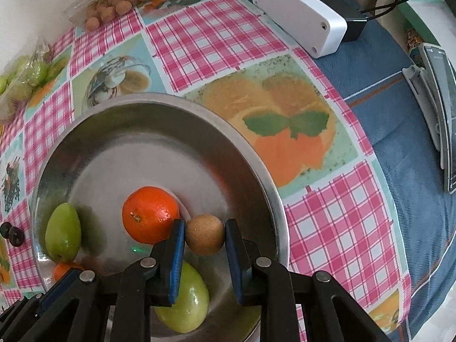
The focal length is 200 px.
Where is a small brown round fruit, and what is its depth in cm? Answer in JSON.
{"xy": [205, 234], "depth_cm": 11.0}
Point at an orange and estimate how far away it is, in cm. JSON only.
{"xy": [150, 214], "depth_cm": 11.7}
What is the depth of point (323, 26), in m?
0.111
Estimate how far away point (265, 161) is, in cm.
14.1
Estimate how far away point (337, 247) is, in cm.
11.6
